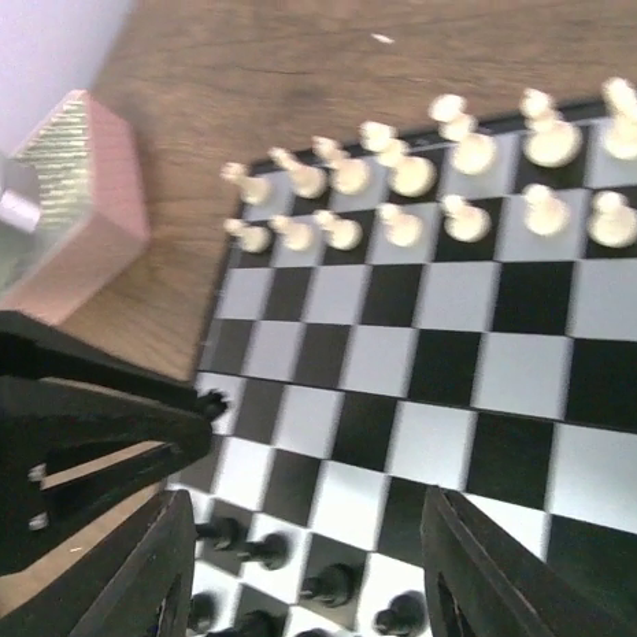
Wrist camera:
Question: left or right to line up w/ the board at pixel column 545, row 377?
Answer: right

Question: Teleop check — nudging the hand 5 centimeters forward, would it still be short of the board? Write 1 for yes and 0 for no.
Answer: 1

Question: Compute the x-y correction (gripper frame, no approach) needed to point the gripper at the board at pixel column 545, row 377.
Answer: right: 9.0 centimeters and down: 3.0 centimeters

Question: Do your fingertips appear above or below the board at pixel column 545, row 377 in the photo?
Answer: below

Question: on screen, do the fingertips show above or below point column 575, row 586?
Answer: above

